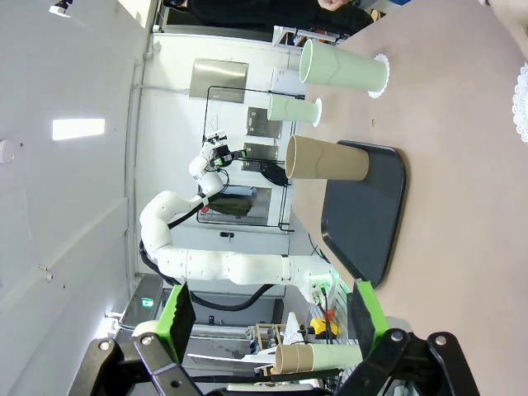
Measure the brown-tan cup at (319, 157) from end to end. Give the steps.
Real size ≈ 16.8 cm
Edge pixels: (286, 157), (368, 159)
Size in pixels = √((368 − 286)² + (159 − 157)²) = 82 px
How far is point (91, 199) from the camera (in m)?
3.01
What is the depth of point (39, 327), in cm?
183.9
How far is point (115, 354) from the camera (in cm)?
8.9
